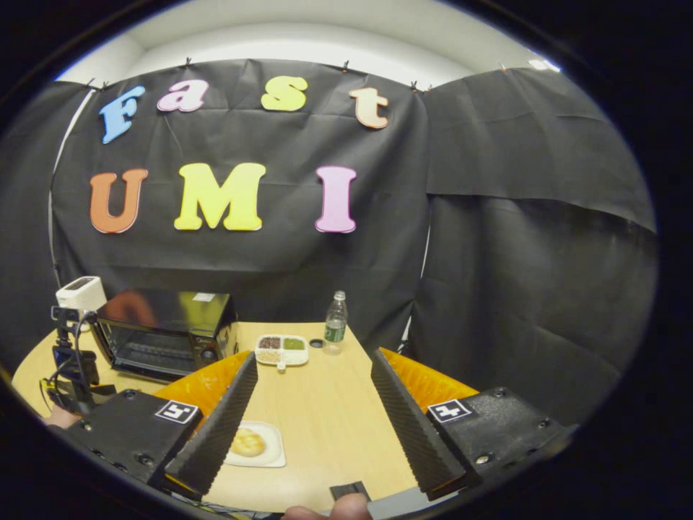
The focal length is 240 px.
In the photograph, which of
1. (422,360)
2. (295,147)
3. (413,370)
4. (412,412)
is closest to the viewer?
(412,412)

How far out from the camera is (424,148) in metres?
0.987

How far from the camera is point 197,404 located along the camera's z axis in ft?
0.220

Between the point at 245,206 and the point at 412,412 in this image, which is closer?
the point at 412,412

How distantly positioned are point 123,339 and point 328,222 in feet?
2.765

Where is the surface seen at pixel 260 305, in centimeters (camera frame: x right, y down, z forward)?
(-34.0, 20.9, 86.2)

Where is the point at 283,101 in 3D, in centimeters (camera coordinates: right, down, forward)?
(-23.9, -79.5, 76.0)

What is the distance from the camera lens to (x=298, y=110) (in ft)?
2.597

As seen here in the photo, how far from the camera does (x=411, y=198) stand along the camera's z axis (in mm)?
1006

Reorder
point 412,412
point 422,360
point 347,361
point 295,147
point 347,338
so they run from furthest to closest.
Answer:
point 422,360 > point 295,147 > point 347,338 > point 347,361 > point 412,412

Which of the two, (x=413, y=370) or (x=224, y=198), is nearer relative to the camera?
(x=413, y=370)

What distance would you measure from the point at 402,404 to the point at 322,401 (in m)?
0.465

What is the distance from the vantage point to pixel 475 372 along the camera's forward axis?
2.213ft

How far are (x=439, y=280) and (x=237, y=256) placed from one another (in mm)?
837

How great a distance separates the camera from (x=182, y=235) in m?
0.721

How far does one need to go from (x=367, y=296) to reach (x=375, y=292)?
0.138ft

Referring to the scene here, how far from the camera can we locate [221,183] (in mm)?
748

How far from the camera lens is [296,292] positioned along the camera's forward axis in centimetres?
90.5

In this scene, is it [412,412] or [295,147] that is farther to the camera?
[295,147]

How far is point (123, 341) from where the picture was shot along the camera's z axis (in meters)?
0.347

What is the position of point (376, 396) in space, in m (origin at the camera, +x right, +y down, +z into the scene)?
(0.087, 0.372, 0.472)

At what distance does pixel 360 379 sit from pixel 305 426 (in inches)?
8.52

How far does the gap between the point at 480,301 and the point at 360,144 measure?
0.864m
